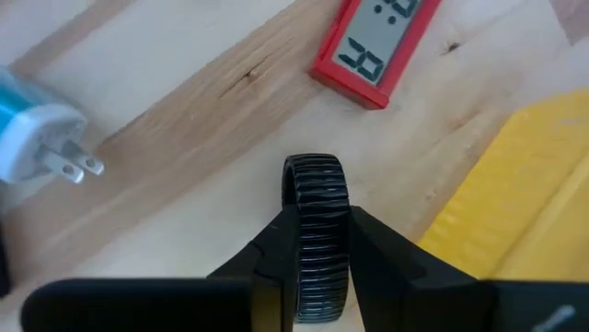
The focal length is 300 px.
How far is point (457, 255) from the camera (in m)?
0.106
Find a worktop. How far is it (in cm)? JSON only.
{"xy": [184, 120], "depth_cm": 12.4}
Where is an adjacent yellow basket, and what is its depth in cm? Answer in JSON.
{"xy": [525, 184], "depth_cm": 10.1}
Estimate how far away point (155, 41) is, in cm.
11.8
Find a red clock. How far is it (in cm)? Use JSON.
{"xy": [376, 48], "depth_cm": 11.8}
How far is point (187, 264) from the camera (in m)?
0.133
